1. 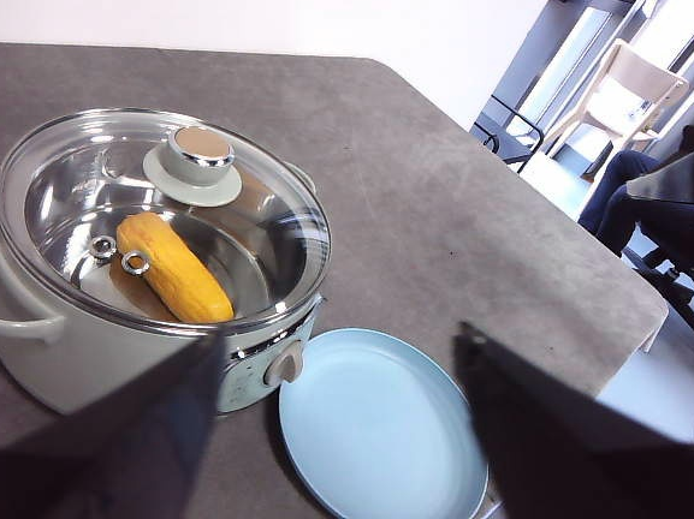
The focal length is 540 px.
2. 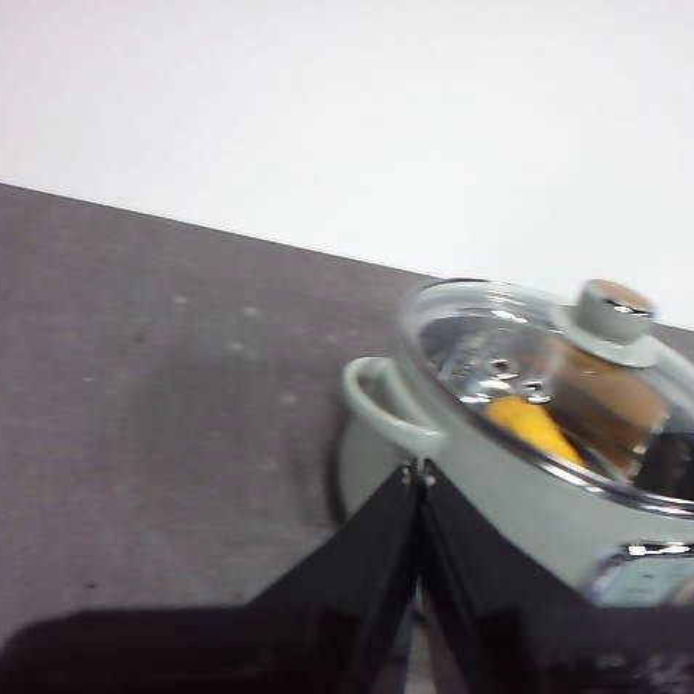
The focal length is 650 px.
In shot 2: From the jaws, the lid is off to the right as seen in the photo.
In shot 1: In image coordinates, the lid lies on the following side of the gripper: left.
